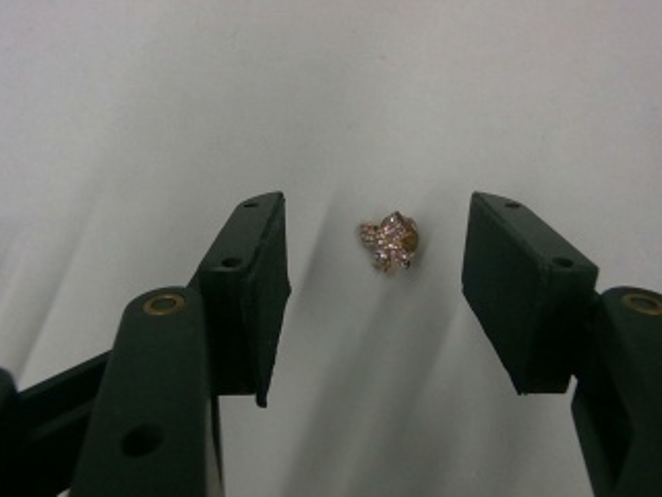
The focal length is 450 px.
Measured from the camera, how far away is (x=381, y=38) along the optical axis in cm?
12.3

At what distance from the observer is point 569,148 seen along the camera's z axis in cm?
11.8

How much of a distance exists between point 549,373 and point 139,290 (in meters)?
0.101

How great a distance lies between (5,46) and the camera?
12.9 cm

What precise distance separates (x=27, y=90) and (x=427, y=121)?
112 mm

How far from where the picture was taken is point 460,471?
113 millimetres

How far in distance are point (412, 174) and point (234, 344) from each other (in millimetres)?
69

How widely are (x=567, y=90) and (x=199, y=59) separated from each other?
0.334ft

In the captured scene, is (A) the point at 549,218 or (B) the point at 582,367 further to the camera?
(A) the point at 549,218

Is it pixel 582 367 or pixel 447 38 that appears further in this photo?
pixel 447 38

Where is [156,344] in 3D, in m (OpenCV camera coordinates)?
(-0.024, 0.013, 0.063)

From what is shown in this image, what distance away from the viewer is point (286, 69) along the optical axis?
124 mm

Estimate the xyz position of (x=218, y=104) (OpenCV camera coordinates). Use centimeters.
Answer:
(-3.1, -4.0, 12.4)

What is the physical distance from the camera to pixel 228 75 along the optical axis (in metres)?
0.125

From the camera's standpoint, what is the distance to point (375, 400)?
116 millimetres

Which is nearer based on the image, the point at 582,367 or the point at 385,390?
the point at 582,367

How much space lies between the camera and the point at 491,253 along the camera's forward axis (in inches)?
3.10

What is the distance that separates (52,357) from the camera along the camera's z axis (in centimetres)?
12.1

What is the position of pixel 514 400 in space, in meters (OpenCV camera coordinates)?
(0.047, 0.039, 0.114)

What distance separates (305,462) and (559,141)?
10.8 centimetres

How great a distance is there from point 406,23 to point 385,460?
0.385 feet
